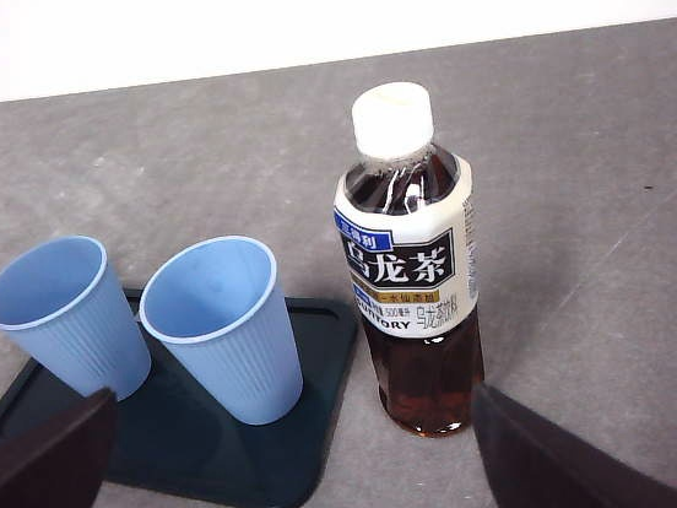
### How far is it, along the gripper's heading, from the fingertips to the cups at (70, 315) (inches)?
I'd say 8.0 inches.

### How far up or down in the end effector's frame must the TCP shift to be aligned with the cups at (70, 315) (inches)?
Go 3.0 inches down.

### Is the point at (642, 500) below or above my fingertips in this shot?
In the shot, the point at (642, 500) is below the fingertips.

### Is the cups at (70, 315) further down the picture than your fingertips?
No.

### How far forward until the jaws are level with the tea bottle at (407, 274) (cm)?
That'd be 11.6 centimetres.

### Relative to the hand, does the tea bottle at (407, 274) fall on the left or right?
Should be right.

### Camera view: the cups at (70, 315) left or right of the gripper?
The cups at (70, 315)? left.

